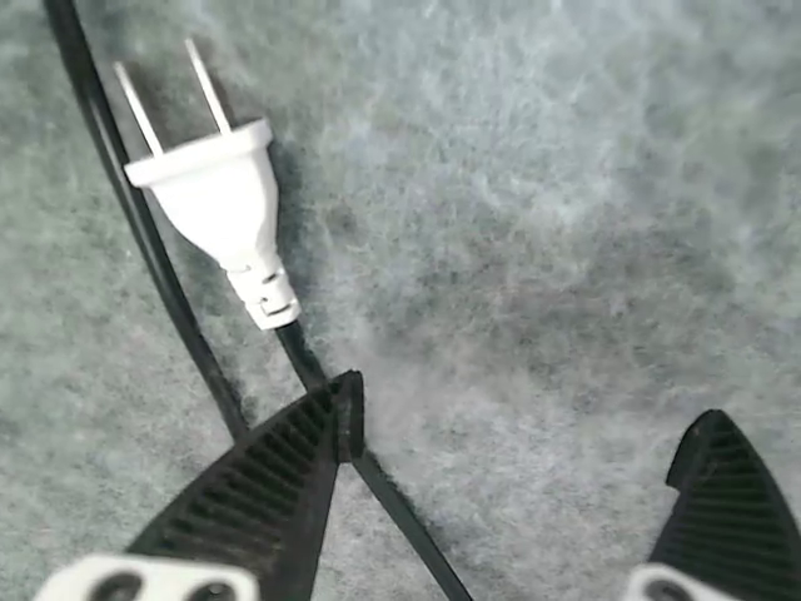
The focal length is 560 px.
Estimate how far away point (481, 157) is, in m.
0.103
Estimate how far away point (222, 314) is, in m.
0.120
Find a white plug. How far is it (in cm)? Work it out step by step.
Location: (213, 182)
Opposite edges: (172, 221), (270, 134)
Size in pixels = sqrt((270 - 172)^2 + (221 - 134)^2) = 131 px
Real size: about 2.3 cm
Depth = focal length * real size / size in pixels = 560 * 2.3 / 131 = 9.8 cm
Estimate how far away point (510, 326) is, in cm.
11.9
